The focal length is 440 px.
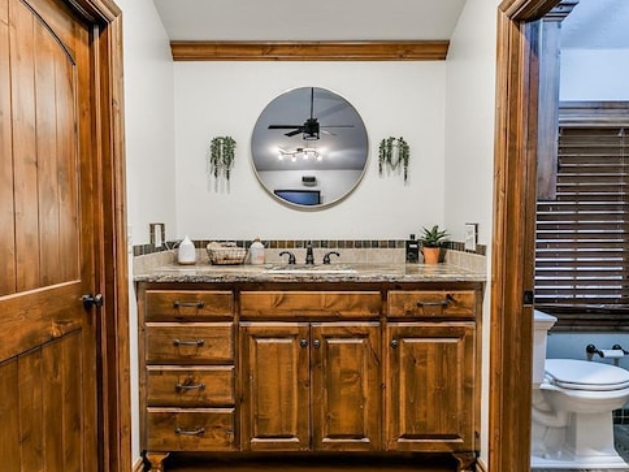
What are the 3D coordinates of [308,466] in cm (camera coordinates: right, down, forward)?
(-3, 112, 215)

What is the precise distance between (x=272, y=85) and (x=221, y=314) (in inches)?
55.8

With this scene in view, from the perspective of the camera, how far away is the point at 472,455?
200 cm

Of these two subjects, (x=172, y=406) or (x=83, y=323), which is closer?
(x=83, y=323)

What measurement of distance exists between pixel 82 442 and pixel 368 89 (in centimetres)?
226

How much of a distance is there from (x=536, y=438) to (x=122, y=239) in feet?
7.19

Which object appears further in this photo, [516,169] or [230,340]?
[230,340]

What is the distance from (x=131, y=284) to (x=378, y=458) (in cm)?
145

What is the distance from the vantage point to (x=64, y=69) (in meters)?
1.60

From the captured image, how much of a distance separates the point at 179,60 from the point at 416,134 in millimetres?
1475

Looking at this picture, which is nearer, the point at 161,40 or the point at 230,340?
the point at 230,340

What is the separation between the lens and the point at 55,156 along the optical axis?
1.55 meters

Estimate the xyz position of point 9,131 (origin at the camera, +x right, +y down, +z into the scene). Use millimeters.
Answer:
(-892, -305, 1324)

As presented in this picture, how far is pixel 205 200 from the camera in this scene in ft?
8.88

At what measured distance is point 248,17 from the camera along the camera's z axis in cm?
237

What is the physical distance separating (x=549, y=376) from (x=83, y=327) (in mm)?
2142

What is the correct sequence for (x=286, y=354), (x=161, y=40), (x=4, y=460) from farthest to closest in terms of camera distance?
(x=161, y=40) > (x=286, y=354) > (x=4, y=460)

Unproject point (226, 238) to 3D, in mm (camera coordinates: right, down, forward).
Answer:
(-532, 15, 2713)

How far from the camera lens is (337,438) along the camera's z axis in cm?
201

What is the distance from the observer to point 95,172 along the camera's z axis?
5.69 ft

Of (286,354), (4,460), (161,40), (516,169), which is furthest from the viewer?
(161,40)

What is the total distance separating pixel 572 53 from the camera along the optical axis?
8.36 ft

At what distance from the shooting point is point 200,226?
2.71 meters
